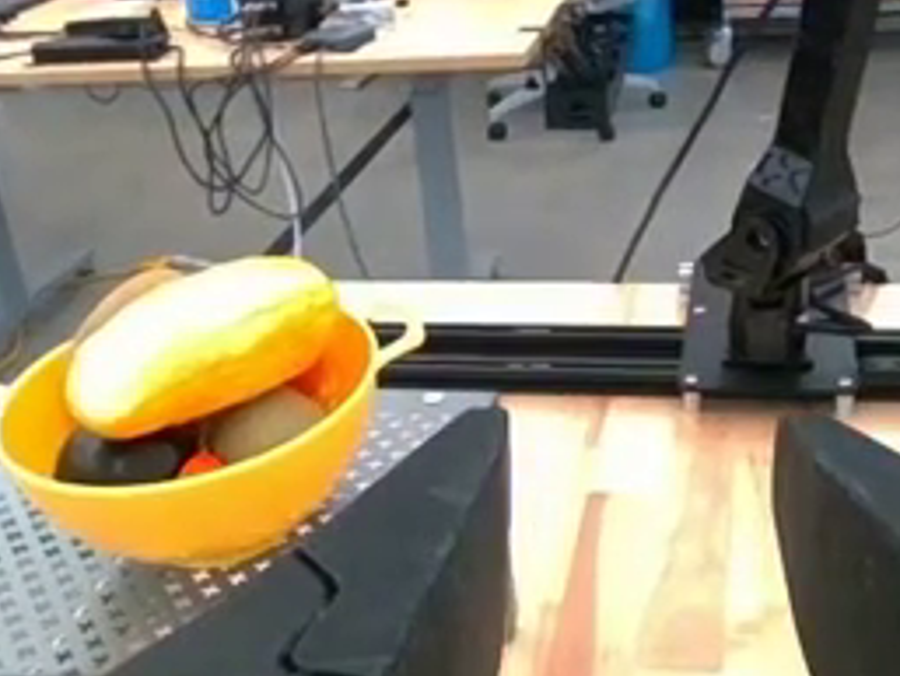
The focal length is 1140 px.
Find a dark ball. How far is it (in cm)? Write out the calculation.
Location: (134, 460)
Opposite edges: (57, 458), (183, 458)
Span in the image = 183 − 57 = 126 px
Real span ≈ 5.0 cm
Distance = focal length × real span / span in the image = 1140 × 5.0 / 126 = 45.2 cm
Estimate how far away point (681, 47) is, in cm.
472.2
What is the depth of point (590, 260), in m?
3.092
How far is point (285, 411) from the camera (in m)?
0.455
